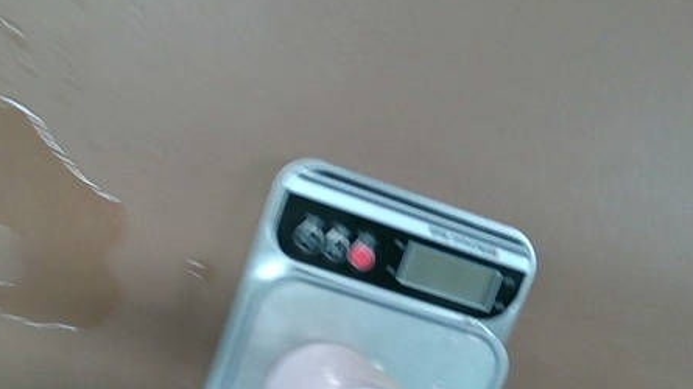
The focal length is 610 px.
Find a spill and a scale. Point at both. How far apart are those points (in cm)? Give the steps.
Spill: pixel (14, 178), depth ~ 30.1 cm
Scale: pixel (385, 271), depth ~ 31.2 cm
Gap in the image plane ~ 19.3 cm
Depth gap = 31.2 - 30.1 = 1.1 cm
Total distance = sqrt(gap in the image plane**2 + depth gap**2) = sqrt(19.3**2 + 1.1**2) = 19.3 cm
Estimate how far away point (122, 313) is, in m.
0.32
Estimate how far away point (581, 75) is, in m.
0.32
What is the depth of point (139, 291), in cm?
32.0
